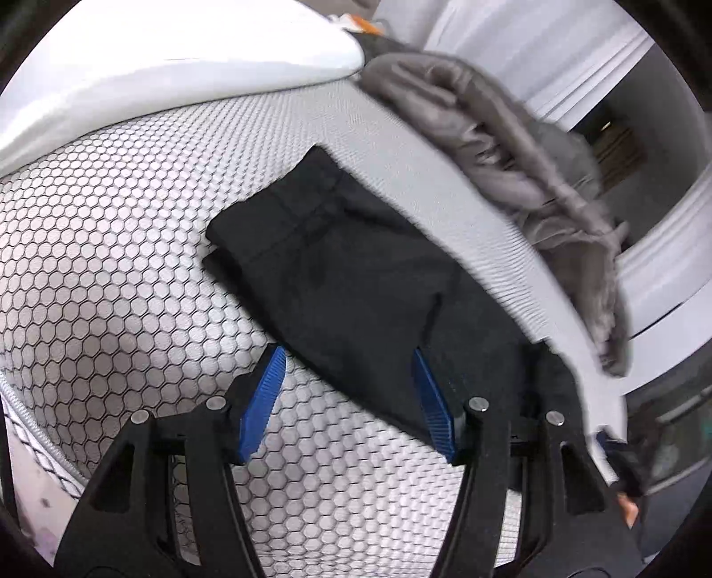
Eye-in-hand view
Determine whether the crumpled grey blanket at pixel (512, 147) is located at a distance greater than 30 centimetres from the camera. (Y/N) Y
Which object, the spot at (153, 433) or the spot at (569, 285), has more distance to the camera? The spot at (569, 285)
Estimate depth: the spot at (437, 81). [centimetres] Roughly 50.1 centimetres
How far away does the spot at (492, 88) sit from the point where this was shot (centimetres)? Roughly 46.5 centimetres
Calculate the distance from the crumpled grey blanket at pixel (512, 147) to the spot at (437, 81). [centimetres] Roughly 24.4 centimetres
Tell me how far into the scene the spot at (148, 447) sits, measured from the camera. [centimetres] Roughly 5.1 centimetres
